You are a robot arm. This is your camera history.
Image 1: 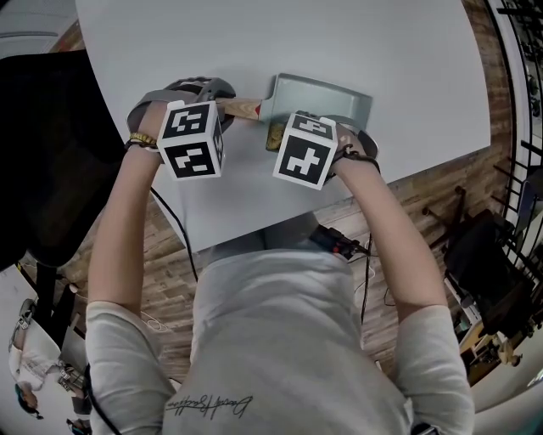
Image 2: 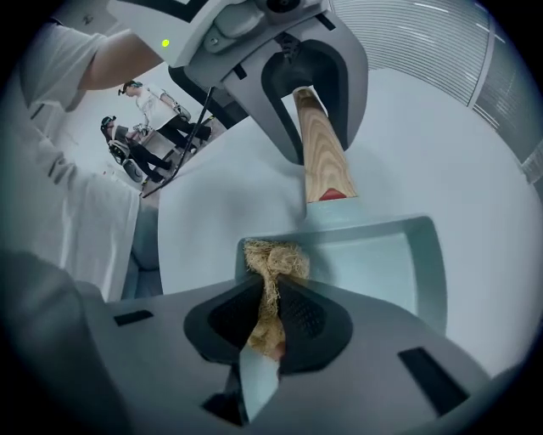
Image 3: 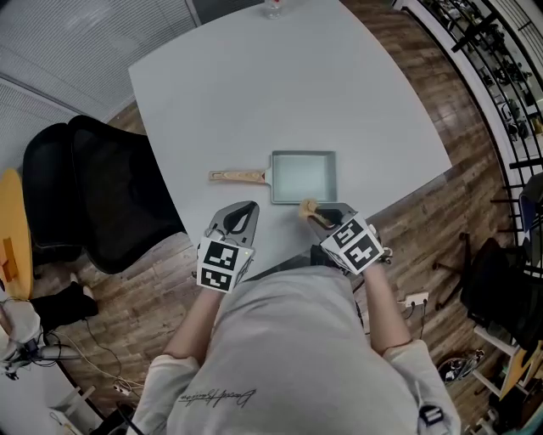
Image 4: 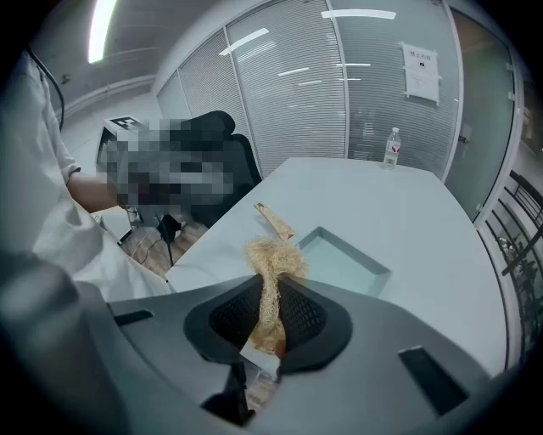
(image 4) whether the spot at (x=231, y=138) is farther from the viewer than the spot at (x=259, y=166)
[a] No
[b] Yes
a
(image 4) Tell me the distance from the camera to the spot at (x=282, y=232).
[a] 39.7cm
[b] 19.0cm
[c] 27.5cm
c
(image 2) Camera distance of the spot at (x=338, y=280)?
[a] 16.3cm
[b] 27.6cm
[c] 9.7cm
c
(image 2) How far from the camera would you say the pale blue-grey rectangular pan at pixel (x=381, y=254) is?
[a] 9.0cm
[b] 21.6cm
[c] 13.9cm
a
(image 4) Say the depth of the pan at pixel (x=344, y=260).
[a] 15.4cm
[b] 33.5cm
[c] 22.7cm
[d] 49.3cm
c
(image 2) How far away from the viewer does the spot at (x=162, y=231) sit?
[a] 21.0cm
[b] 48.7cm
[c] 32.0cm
a
